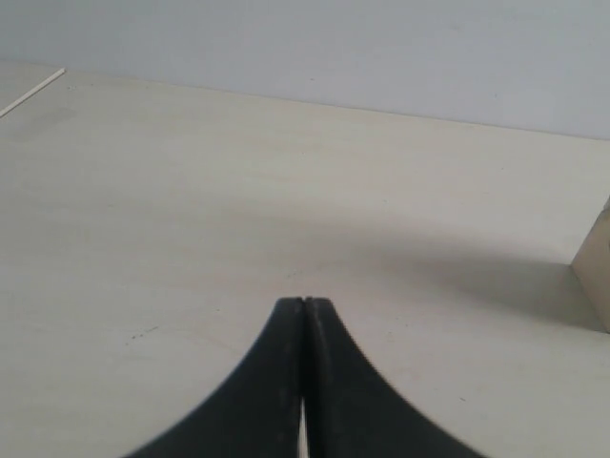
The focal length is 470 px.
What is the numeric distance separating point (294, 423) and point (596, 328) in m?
0.38

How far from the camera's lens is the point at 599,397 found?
12.35 inches

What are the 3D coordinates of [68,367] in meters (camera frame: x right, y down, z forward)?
(-0.144, 0.098, 0.290)

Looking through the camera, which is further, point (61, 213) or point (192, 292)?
point (61, 213)

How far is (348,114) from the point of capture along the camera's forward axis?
2.122 ft

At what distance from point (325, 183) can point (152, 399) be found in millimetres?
279

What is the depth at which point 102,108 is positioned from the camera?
58.4cm

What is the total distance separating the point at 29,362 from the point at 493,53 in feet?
1.94

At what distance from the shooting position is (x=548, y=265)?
16.68 inches

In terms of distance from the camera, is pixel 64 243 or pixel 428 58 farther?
pixel 428 58

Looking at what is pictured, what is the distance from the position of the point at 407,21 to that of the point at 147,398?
0.51 metres

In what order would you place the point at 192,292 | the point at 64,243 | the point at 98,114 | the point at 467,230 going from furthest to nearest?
the point at 98,114 > the point at 467,230 > the point at 64,243 > the point at 192,292

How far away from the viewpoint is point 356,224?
0.44 meters

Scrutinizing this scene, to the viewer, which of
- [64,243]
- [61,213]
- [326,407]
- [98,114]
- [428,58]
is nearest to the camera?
[326,407]

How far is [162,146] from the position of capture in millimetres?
522

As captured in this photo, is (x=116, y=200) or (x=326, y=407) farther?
(x=116, y=200)

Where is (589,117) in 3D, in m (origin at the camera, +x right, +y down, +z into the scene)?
(0.387, -0.122, 0.641)

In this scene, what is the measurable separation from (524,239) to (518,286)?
2.97 inches

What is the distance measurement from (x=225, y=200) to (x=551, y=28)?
0.45 meters

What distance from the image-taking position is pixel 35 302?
0.33 meters

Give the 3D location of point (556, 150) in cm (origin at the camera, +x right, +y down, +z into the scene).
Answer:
(33.2, -7.6, 62.2)

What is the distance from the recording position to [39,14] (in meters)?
0.63

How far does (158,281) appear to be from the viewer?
0.36m
